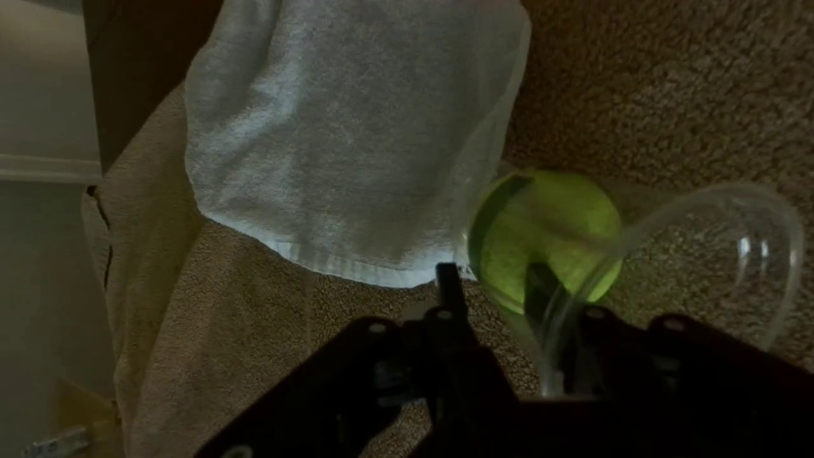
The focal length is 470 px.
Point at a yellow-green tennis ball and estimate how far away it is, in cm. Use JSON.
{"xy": [547, 221], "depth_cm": 18.1}
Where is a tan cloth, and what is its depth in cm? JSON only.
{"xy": [665, 100], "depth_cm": 20.2}
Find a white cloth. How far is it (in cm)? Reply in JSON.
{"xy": [351, 93], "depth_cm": 32.0}
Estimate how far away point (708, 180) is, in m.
0.193
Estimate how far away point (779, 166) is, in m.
0.178
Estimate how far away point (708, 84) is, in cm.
19.2
